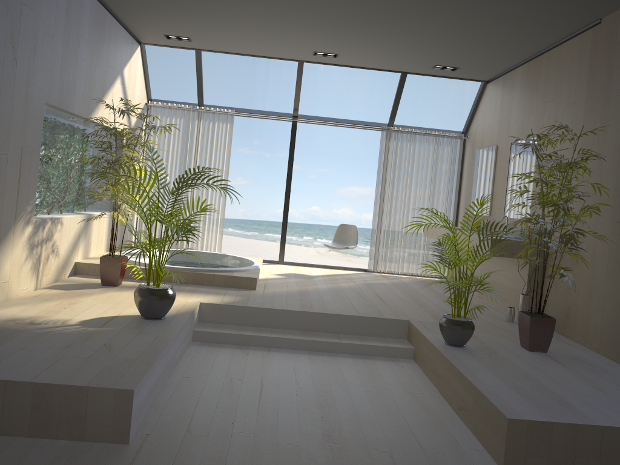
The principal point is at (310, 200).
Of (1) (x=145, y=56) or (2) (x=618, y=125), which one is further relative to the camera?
(1) (x=145, y=56)

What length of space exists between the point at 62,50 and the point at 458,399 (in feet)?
13.6

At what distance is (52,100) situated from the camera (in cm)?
449

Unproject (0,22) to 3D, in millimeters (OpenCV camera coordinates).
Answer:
(-2074, -1192, 3597)

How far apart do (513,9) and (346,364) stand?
327 centimetres

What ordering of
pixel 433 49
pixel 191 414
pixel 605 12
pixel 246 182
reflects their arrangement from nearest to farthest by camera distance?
pixel 191 414
pixel 605 12
pixel 433 49
pixel 246 182

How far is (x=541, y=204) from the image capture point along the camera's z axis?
161 inches

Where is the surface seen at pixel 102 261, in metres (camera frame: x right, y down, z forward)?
(-1.90, 0.56, 4.91)

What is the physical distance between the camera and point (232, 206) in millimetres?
17629

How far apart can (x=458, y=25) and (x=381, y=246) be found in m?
3.46

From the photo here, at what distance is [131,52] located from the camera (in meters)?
6.51

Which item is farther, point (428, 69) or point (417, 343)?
point (428, 69)

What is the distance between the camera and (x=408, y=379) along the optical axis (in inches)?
155

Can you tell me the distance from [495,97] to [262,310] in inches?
164

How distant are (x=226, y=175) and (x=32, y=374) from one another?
5032mm

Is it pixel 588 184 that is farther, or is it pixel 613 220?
pixel 588 184

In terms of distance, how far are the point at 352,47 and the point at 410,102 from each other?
11960 mm

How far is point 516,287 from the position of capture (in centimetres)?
541

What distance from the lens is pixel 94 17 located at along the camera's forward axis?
523cm

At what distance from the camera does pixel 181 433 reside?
2.73 metres

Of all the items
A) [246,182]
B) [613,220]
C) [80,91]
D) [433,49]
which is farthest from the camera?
[246,182]

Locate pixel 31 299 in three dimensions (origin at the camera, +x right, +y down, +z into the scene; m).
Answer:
(-2.16, 0.77, 4.15)

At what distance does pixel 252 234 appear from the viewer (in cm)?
1780
